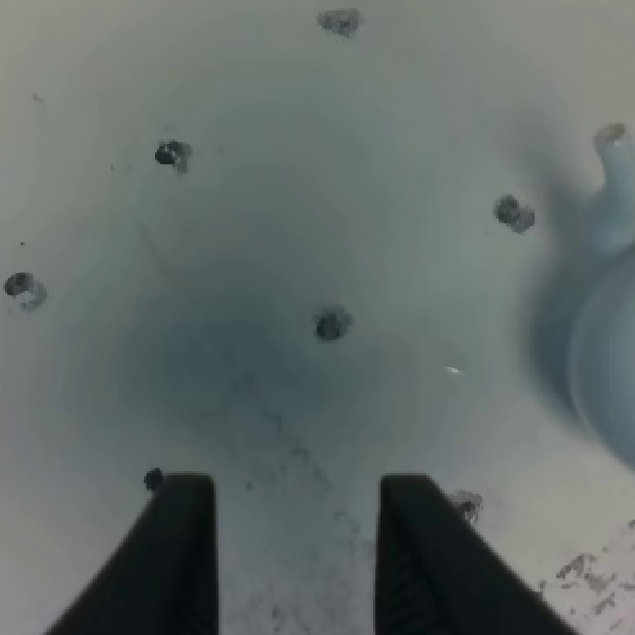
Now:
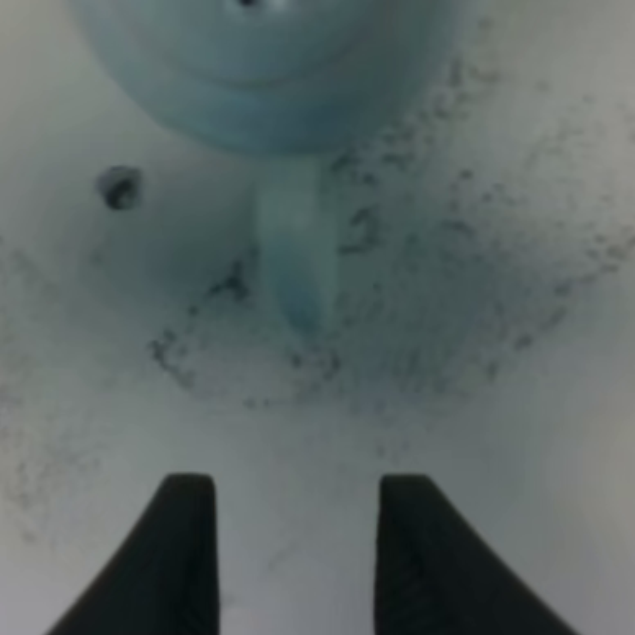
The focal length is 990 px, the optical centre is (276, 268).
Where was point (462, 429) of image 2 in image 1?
out of view
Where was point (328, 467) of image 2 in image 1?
out of view
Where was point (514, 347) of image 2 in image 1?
out of view
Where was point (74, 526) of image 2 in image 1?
out of view
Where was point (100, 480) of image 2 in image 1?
out of view
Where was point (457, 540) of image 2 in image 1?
on the gripper
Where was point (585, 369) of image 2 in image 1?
out of view
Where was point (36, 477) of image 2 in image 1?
out of view
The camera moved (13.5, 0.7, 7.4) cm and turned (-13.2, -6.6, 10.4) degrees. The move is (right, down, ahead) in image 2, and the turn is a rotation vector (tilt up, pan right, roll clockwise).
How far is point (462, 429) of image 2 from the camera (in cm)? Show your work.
Match in image 1: out of view, so can't triangulate
Depth ≈ 22.8 cm
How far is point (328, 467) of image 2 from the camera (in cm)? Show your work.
Match in image 1: out of view, so can't triangulate
Depth ≈ 23.5 cm
